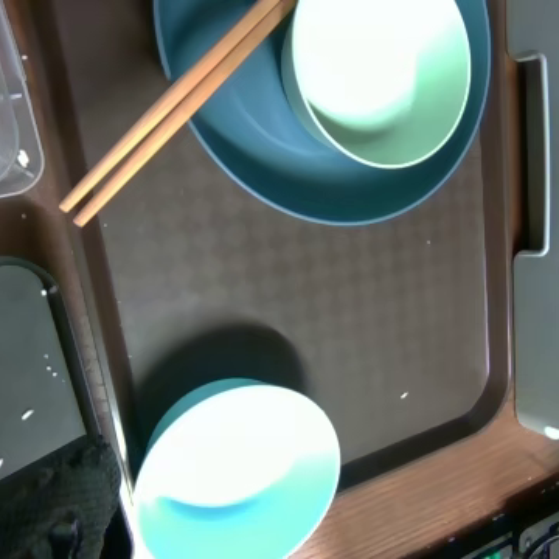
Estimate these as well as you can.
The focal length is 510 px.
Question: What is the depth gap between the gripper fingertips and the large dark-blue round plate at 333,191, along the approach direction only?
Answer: about 24.0 cm

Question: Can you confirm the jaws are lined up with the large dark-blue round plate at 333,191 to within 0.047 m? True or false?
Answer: true

